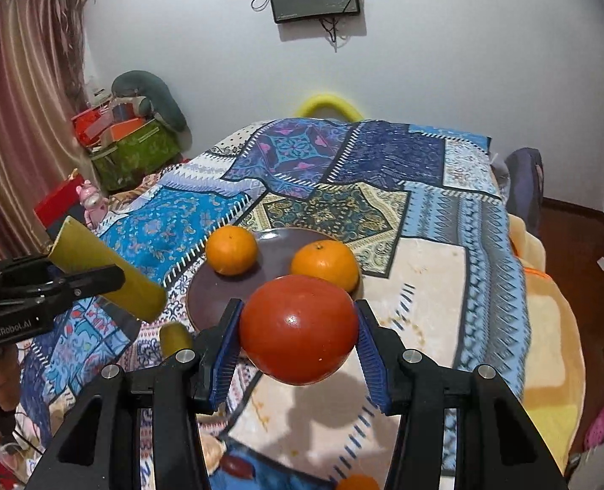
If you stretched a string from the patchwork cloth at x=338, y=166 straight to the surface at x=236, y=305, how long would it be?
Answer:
426mm
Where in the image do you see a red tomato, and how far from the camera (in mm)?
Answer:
x=299, y=328, 88mm
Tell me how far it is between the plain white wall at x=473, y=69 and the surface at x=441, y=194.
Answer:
1013mm
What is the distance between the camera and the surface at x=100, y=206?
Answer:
776mm
